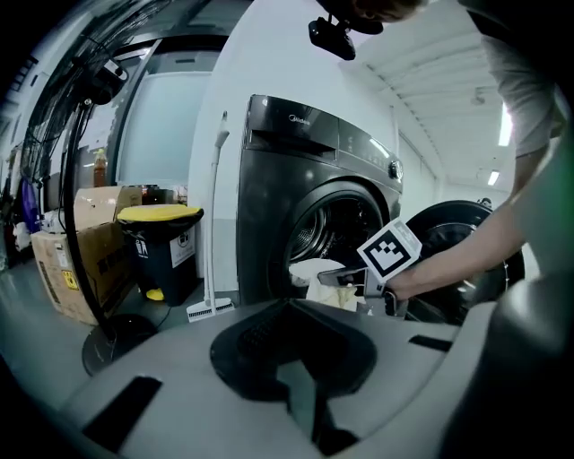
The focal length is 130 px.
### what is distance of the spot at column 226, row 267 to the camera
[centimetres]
About 79.5 cm

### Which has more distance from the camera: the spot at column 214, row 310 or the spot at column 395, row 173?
The spot at column 214, row 310

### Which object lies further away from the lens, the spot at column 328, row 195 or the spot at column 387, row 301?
The spot at column 328, row 195

